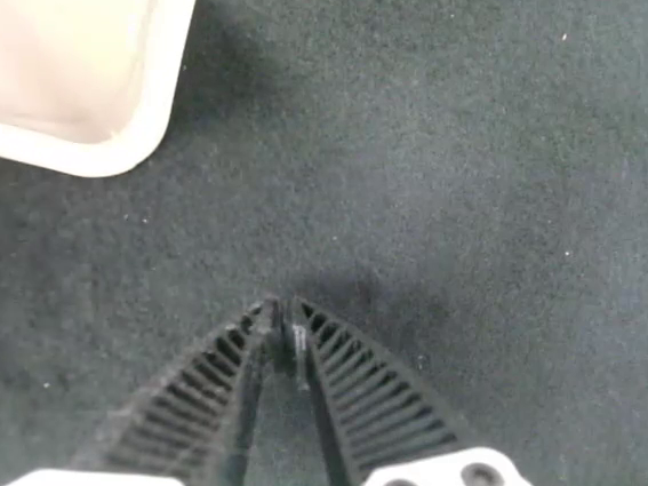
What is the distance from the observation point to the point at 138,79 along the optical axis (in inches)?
5.44

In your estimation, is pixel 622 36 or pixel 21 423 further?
pixel 622 36

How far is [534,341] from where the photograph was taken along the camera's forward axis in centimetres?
15.4

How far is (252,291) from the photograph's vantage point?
140 mm

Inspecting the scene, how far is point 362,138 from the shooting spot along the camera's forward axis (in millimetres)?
150

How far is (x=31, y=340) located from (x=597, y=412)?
16.1 cm

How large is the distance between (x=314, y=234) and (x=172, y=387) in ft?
0.204

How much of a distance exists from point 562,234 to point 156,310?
4.81 inches

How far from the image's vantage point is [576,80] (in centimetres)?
16.5

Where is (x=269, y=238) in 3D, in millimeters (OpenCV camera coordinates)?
(-15, -1, 142)

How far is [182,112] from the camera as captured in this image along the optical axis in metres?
0.141

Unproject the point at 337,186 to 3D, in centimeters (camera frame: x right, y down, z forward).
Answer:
(0.4, -1.6, 14.7)

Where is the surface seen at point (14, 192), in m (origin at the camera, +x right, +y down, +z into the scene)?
(-0.076, -0.012, 0.131)

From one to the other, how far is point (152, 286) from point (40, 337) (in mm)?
29

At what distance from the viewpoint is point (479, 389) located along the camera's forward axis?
15.0 cm

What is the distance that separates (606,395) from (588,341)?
1.8 centimetres

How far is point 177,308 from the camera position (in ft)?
0.445

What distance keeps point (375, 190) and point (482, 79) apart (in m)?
0.050

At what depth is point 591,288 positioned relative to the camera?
0.160 m
